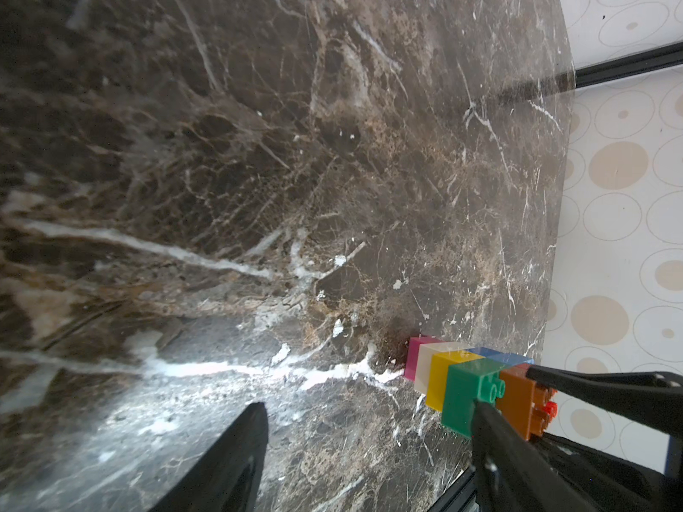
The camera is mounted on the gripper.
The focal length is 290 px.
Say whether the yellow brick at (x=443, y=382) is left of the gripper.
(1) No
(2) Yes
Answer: 1
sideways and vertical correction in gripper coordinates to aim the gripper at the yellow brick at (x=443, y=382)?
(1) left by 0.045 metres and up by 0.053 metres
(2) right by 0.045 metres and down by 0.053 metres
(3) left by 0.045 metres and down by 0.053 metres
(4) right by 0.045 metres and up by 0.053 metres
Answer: 2
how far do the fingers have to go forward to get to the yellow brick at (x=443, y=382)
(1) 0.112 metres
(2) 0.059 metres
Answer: 2
